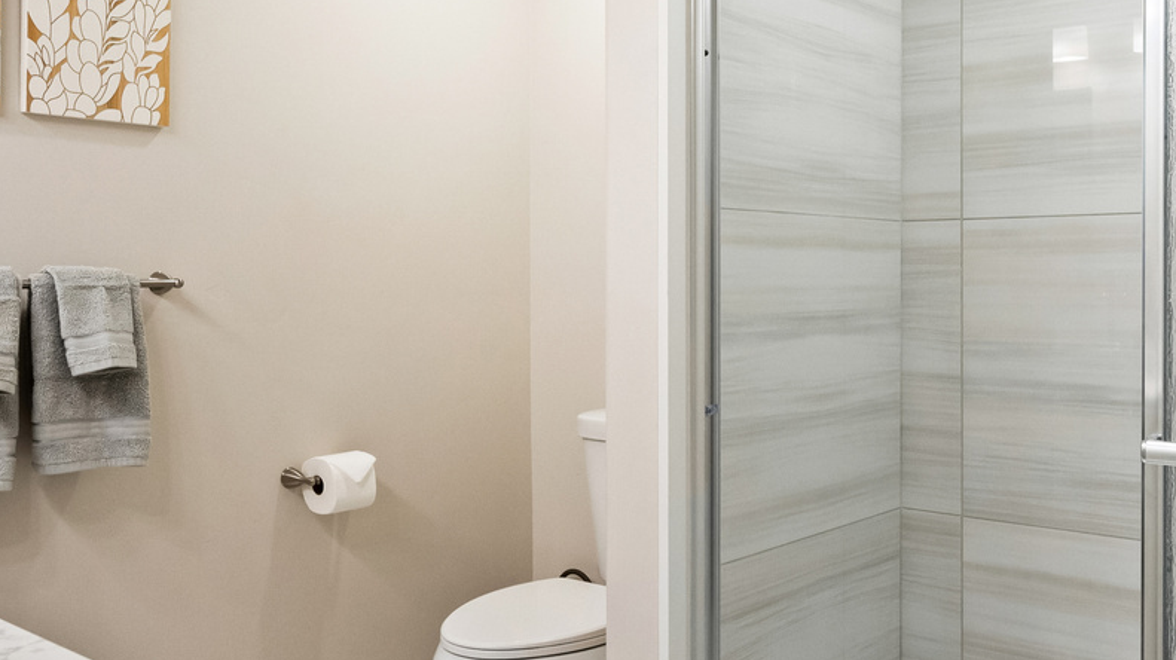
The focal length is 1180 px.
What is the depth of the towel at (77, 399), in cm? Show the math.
Edges: (85, 267), (91, 468)
Physical size ≈ 39.0 cm
Apparent size = sqrt((91 - 85)^2 + (468 - 267)^2) = 201 px
Distance from the camera = focal length * physical size / apparent size = 1180 * 39.0 / 201 = 229.0 cm
